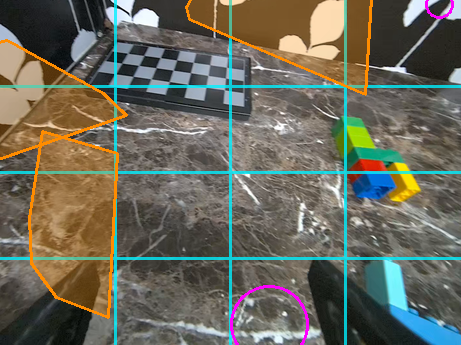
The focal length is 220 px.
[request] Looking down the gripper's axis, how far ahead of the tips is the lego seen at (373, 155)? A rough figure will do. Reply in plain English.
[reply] Roughly 8 in.
